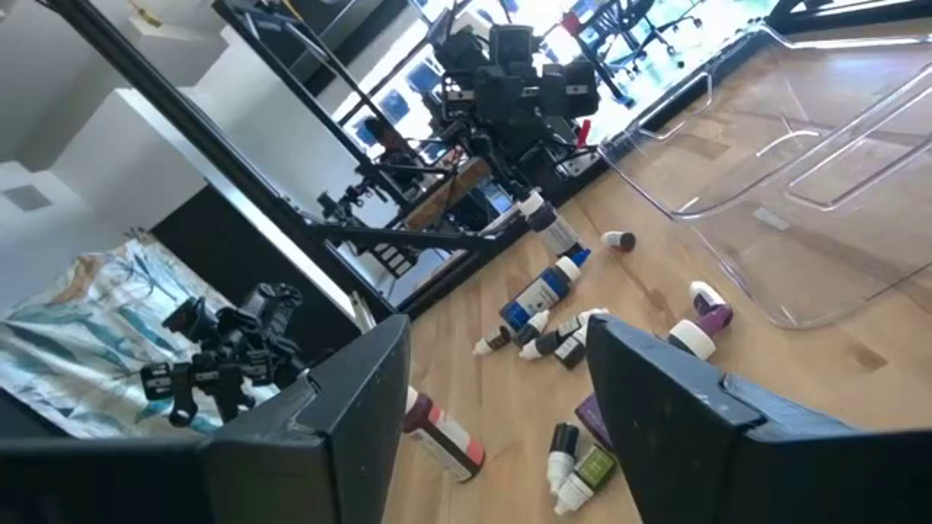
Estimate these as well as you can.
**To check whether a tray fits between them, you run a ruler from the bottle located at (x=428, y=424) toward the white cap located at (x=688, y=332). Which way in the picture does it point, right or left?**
right

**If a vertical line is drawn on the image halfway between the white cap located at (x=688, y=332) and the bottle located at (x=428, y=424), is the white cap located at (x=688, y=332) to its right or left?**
right

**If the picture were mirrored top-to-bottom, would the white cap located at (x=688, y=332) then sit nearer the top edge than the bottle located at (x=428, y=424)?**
no

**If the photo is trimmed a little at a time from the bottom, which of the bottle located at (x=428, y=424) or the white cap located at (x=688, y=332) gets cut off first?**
the bottle

